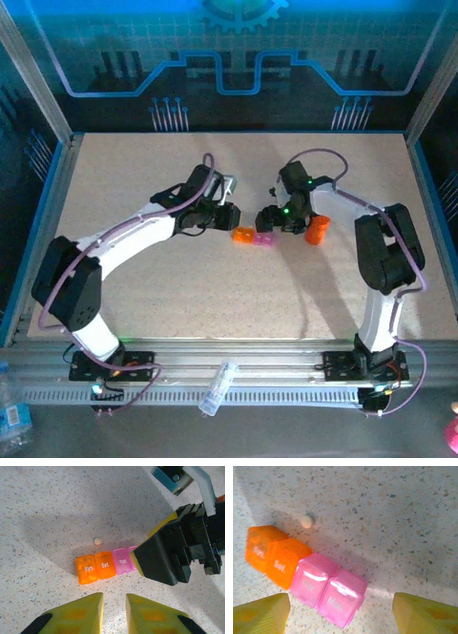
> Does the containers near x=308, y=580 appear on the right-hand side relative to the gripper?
no
